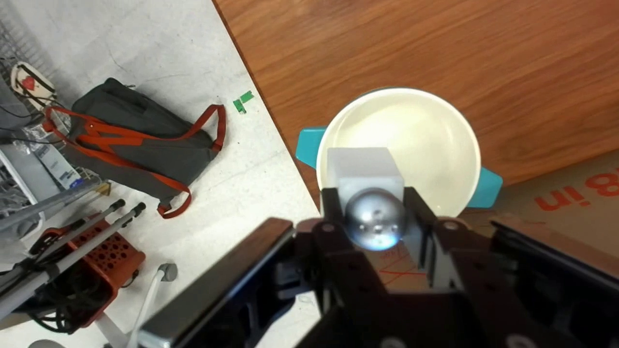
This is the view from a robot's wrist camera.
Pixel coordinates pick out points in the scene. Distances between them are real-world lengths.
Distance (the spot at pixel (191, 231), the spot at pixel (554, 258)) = 1307 mm
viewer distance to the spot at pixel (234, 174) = 1194 mm
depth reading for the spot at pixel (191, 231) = 1297 mm
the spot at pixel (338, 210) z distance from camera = 142 mm
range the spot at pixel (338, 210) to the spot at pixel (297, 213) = 1078 mm
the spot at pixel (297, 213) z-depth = 1212 mm
